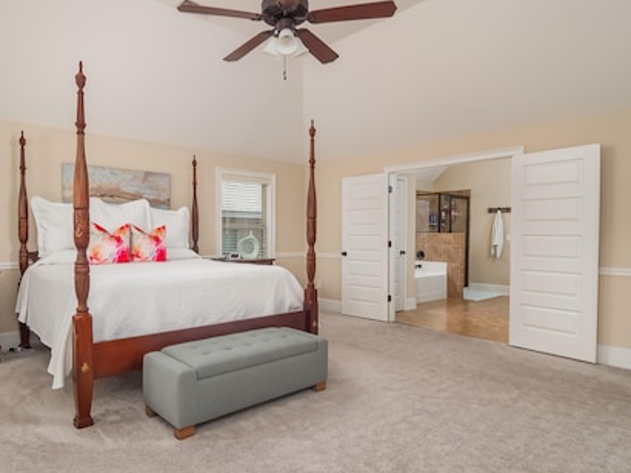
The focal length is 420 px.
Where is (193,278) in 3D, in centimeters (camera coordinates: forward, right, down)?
(308, -94, 31)

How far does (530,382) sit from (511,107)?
270cm

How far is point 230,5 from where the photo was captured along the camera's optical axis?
352 cm

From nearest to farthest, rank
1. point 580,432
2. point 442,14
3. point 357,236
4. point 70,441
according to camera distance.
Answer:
point 70,441 < point 580,432 < point 442,14 < point 357,236

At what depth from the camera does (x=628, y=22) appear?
344cm

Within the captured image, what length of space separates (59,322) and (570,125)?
4.88 m

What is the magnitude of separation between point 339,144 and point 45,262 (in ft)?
13.5

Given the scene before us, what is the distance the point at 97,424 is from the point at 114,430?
156mm

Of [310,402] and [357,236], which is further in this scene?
[357,236]

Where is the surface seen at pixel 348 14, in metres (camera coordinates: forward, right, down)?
(2.50, 0.18, -1.32)

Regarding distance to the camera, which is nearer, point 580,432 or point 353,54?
point 580,432

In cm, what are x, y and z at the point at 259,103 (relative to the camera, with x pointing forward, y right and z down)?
(532, -76, -172)

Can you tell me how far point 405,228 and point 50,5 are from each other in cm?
533

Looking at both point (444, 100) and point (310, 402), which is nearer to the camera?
point (310, 402)

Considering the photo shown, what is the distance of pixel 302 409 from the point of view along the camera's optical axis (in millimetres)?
2875

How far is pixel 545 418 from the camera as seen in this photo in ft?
9.60

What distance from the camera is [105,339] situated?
2605mm

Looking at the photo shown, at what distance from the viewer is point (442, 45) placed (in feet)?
13.6

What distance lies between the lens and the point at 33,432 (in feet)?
7.72

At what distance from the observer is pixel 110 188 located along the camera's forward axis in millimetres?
4599

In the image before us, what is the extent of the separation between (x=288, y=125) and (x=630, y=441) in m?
4.79

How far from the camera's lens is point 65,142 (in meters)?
4.30

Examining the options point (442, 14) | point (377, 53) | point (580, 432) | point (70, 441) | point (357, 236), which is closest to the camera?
point (70, 441)
